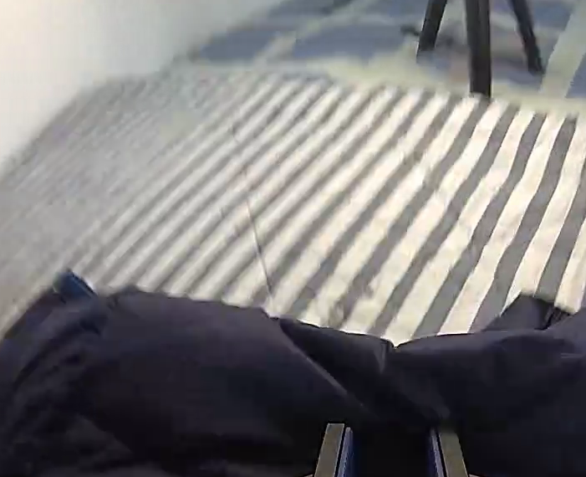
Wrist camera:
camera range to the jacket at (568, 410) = 10 centimetres
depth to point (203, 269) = 28 centimetres
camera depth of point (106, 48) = 58 centimetres
